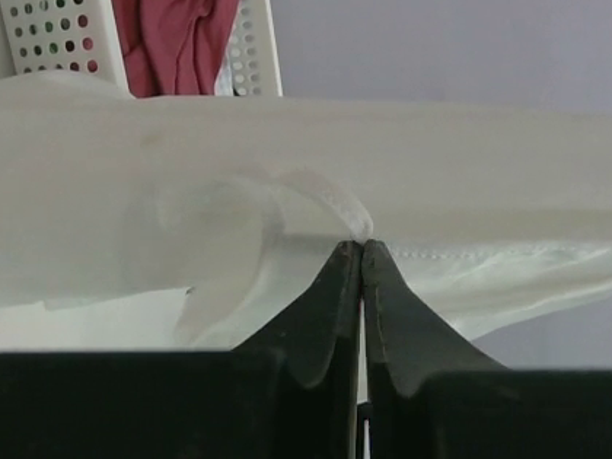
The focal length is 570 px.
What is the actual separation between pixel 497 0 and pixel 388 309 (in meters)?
0.605

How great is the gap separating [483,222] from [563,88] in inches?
20.48

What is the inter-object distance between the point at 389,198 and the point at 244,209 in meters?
0.045

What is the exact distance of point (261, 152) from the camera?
0.189 metres

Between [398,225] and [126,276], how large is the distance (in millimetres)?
99

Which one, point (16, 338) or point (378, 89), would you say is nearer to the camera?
point (16, 338)

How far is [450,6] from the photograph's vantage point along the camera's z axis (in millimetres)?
618

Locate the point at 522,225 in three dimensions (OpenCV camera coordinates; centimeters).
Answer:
(6.6, -0.1, 17.0)

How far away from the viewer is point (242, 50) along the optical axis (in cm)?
50.6

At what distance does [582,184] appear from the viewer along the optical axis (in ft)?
0.582

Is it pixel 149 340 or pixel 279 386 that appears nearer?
pixel 279 386

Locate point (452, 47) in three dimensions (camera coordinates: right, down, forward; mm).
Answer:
(168, -210, 629)

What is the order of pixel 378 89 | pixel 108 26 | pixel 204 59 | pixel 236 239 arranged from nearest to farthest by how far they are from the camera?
pixel 236 239 < pixel 108 26 < pixel 204 59 < pixel 378 89

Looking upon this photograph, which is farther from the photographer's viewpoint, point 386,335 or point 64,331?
point 64,331

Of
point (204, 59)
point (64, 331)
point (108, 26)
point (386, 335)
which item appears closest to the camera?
point (386, 335)

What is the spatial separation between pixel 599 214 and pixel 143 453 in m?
0.174

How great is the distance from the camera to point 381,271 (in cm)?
12.0

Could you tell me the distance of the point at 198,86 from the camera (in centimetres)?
43.9

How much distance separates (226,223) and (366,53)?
0.529 metres

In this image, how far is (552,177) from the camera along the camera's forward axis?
0.179 meters

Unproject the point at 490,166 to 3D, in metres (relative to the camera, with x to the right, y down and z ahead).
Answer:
(0.060, -0.020, 0.181)

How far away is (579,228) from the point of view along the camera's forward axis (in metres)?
0.170

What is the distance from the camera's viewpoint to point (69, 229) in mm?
202
